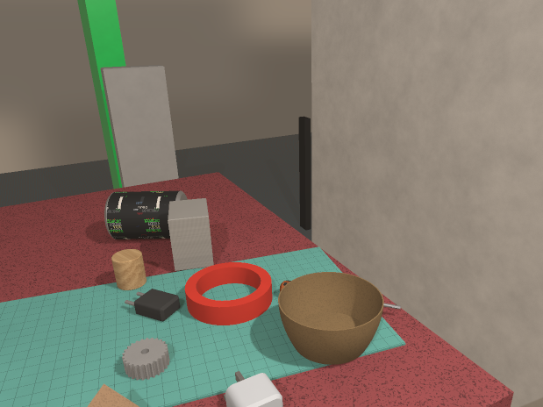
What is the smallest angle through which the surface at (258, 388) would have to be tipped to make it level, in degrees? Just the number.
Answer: 0
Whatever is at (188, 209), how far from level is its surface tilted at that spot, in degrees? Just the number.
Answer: 0
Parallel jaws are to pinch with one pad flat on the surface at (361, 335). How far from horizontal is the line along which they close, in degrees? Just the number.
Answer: 9
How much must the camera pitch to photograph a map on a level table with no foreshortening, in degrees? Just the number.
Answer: 69
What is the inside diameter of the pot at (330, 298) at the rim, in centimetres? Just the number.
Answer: 10.3
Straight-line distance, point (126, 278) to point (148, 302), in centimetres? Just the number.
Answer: 7.0
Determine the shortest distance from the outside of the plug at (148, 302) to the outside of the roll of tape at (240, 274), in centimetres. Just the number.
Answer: 0.8
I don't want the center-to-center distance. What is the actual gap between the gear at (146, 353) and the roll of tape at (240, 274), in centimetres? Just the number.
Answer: 5.8
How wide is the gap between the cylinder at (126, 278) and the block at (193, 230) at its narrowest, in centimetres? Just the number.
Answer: 3.8
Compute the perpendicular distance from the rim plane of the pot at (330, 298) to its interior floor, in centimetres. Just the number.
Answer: 4.5
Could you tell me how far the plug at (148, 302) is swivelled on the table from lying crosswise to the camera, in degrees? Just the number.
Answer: 28
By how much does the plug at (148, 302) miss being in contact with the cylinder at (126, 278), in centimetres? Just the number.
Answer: 2.5
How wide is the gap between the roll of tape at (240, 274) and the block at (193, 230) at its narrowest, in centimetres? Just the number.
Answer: 3.9
